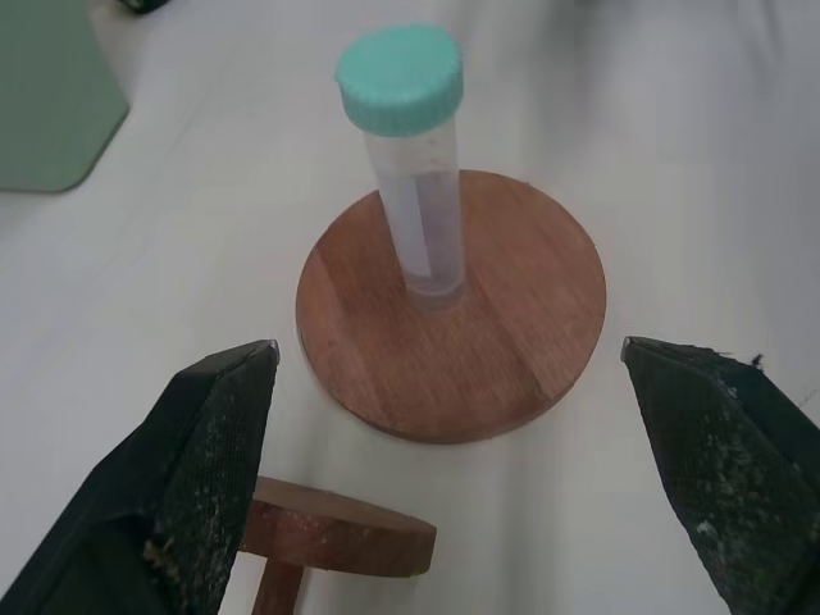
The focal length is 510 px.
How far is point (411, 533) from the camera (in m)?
0.144
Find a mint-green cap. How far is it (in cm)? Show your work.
Location: (400, 77)
Opposite edges: (342, 96), (461, 66)
Size in pixels = sqrt((461 - 342)**2 + (96 - 66)**2) = 123 px
True size ~ 3.1 cm
Depth = focal length * true size / size in pixels = 510 * 3.1 / 123 = 12.9 cm
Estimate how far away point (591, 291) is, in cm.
21.6
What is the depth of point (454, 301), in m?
0.219
